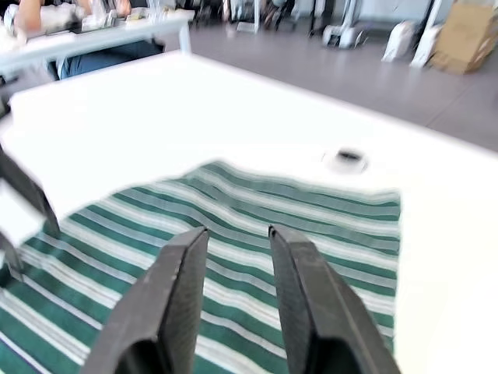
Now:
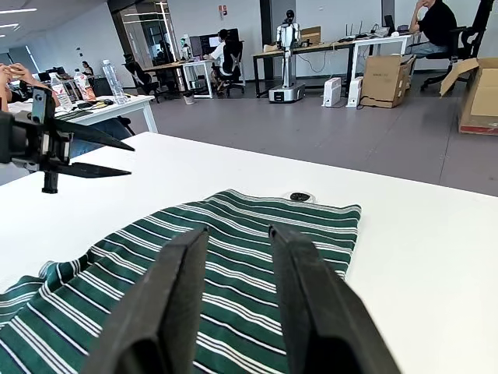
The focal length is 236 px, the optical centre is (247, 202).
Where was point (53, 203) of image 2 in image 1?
[70, 115]
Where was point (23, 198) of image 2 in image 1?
[42, 105]
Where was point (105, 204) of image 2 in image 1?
[122, 124]
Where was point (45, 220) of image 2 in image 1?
[59, 132]
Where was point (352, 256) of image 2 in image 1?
[404, 235]
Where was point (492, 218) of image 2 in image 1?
out of view
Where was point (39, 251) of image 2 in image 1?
[47, 162]
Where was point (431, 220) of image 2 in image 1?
out of view
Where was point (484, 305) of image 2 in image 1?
out of view
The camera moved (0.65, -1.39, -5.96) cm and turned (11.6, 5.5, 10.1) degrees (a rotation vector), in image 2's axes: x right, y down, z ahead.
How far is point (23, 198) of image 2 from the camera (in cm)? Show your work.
In image 1: (42, 105)
Lens distortion: small
Without the rotation = (42, 105) rotated by (-11.6, -5.5, -10.1) degrees = (-1, 191)
Parallax in x = -1 − 23 = -24 px
Pixels from centre = -1 − 247 = -248 px
Depth = (focal length × move right − pixels from centre × move ahead) / parallax = (236 × 0.65 − (-248) × (-5.96)) / (-24) = (153.4 − 1478.08) / (-24) = -1324.68 / (-24) = 55.2 cm
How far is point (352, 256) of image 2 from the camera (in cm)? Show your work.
In image 1: (404, 235)
Lens distortion: small
Without the rotation = (404, 235) rotated by (-11.6, -5.5, -10.1) degrees = (386, 256)
Parallax in x = 386 − 352 = 34 px
Pixels from centre = 386 − 247 = 139 px
Depth = (focal length × move right − pixels from centre × move ahead) / parallax = (236 × 0.65 − 139 × (-5.96)) / 34 = (153.4 − (-828.44)) / 34 = 981.84 / 34 = 28.9 cm
